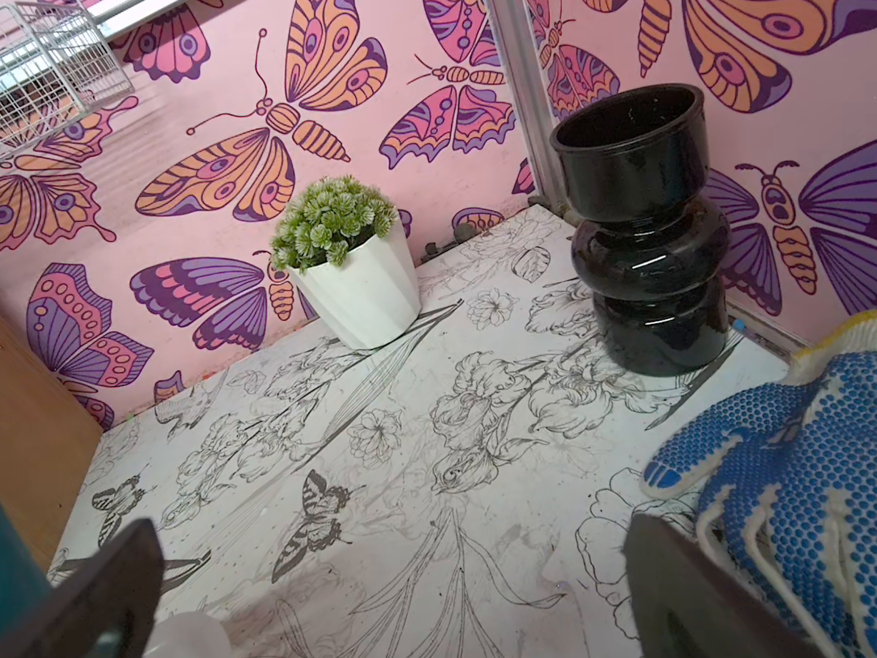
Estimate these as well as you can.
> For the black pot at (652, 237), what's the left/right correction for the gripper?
Right 17.1cm
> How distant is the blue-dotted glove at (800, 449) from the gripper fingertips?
About 24.9cm
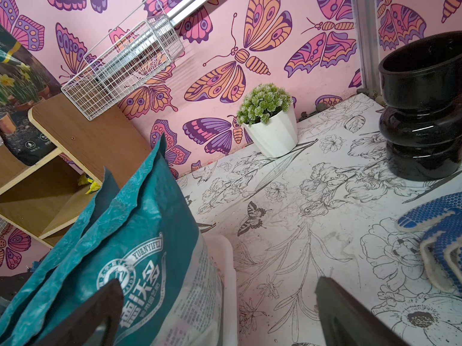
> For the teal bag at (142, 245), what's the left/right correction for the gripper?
Left 5.8cm
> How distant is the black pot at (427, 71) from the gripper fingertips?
About 32.7cm
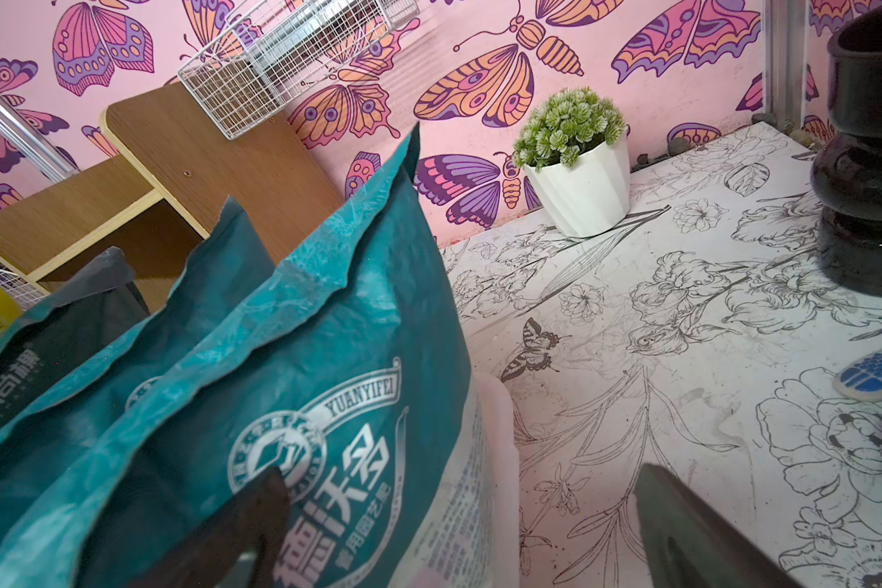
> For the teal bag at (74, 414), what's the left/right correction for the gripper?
Left 14.0cm
